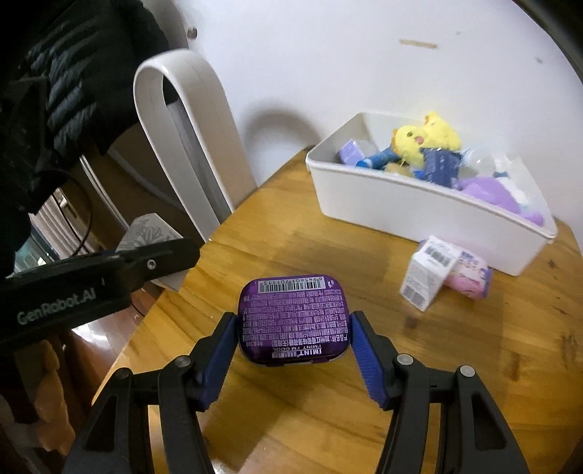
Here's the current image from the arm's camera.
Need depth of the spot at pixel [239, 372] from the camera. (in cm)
About 17.5 centimeters.
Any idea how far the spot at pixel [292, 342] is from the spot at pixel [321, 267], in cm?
Straight line: 13.6 centimeters.
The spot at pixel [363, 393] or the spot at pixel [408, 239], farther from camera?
I'd go with the spot at pixel [408, 239].
